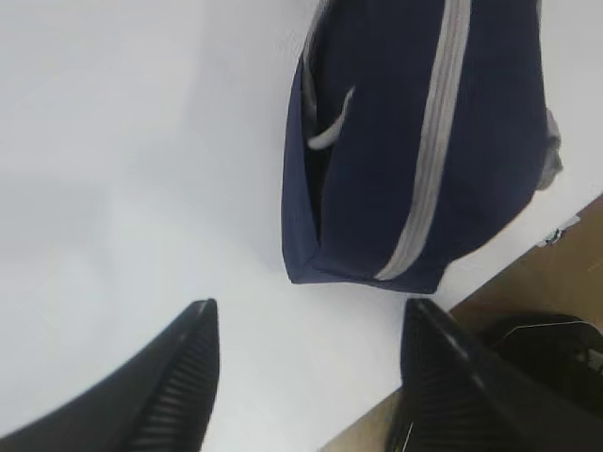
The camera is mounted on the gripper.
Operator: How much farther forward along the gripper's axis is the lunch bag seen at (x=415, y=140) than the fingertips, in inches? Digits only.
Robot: 6.0
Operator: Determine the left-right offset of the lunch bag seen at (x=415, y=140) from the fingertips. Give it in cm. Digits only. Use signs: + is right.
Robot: 5.9
